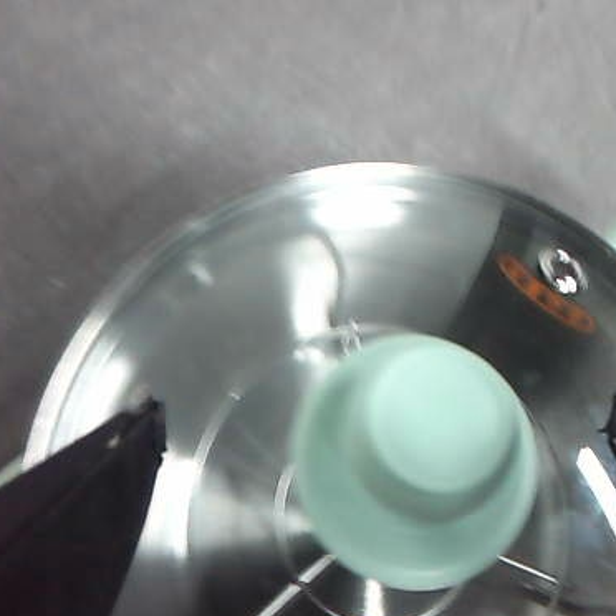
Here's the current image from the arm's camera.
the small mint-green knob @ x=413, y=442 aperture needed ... 5 cm
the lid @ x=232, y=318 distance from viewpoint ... 20 cm
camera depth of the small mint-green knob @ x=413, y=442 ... 13 cm
